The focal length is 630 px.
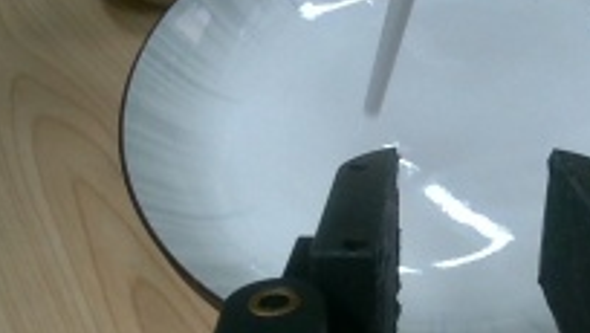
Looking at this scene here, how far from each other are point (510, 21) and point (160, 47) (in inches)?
4.65

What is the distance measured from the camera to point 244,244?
17.7cm

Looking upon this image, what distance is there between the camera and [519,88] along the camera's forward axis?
0.199 meters

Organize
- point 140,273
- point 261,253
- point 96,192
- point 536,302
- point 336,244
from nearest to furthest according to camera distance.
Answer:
1. point 336,244
2. point 536,302
3. point 261,253
4. point 140,273
5. point 96,192

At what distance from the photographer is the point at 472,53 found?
0.696 ft

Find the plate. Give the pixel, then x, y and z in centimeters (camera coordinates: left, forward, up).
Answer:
[232,120], at (1.9, 20.9, 1.5)

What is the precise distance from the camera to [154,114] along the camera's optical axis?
0.193m

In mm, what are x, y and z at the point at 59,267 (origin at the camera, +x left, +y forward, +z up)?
(70, 207, -31)

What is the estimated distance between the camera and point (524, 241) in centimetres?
16.7

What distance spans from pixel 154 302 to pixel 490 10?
0.149 m

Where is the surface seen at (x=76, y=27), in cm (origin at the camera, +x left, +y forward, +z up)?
(8.9, 28.4, 5.8)

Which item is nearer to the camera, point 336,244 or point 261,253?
point 336,244

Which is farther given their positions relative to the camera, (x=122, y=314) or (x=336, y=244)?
(x=122, y=314)

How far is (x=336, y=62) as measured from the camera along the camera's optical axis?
221 millimetres

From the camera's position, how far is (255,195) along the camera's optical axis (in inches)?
7.52

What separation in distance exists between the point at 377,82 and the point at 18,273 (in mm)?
125

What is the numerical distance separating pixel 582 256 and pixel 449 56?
0.469 ft

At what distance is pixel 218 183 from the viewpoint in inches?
7.57
